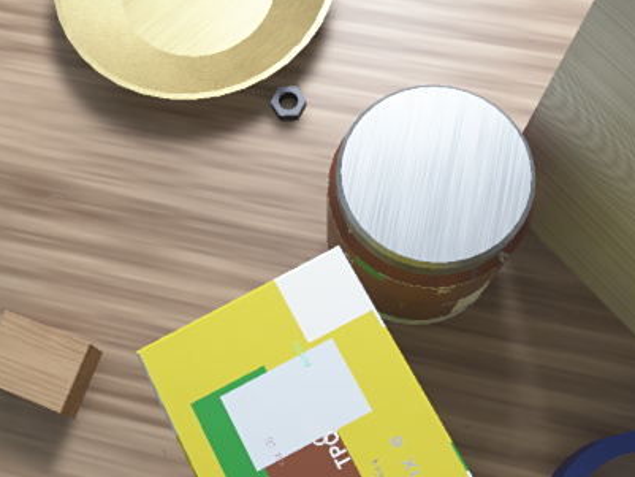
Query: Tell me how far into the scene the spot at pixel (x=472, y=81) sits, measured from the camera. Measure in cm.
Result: About 50 centimeters.
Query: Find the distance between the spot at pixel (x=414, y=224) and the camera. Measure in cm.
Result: It's 37 centimeters away.
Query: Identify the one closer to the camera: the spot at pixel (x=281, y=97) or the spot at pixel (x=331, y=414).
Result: The spot at pixel (x=331, y=414), I think.
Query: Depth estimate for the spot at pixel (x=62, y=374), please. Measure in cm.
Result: I'd say 44 centimeters.
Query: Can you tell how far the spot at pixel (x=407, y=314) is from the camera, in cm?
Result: 44 centimeters, roughly.
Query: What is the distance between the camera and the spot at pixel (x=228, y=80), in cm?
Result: Around 48 centimeters.
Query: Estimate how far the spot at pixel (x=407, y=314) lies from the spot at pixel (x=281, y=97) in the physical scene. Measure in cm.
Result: They're about 14 centimeters apart.
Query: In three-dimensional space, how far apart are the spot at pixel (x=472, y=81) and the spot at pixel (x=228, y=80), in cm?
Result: My estimate is 13 centimeters.
